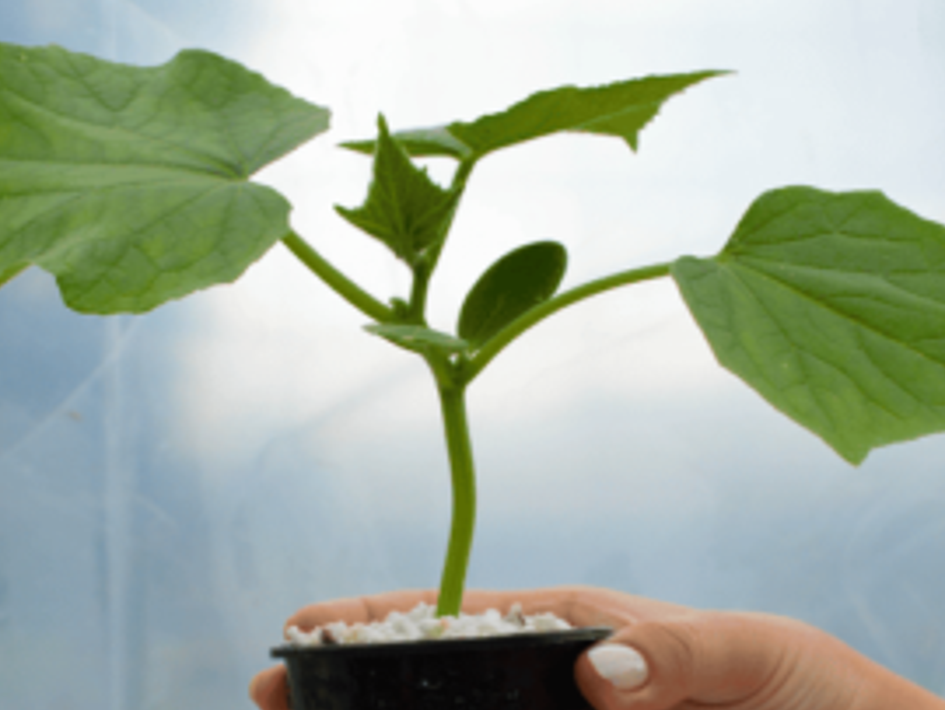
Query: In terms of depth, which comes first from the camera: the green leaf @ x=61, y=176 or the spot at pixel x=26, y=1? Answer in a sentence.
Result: The nearer to the camera, of the green leaf @ x=61, y=176 and the spot at pixel x=26, y=1, is the green leaf @ x=61, y=176.
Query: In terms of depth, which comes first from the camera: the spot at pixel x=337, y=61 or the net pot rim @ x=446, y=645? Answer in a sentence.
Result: The nearer to the camera, of the spot at pixel x=337, y=61 and the net pot rim @ x=446, y=645, is the net pot rim @ x=446, y=645.
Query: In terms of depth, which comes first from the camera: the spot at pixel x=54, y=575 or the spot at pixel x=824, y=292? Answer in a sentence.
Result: The nearer to the camera, of the spot at pixel x=54, y=575 and the spot at pixel x=824, y=292, is the spot at pixel x=824, y=292.
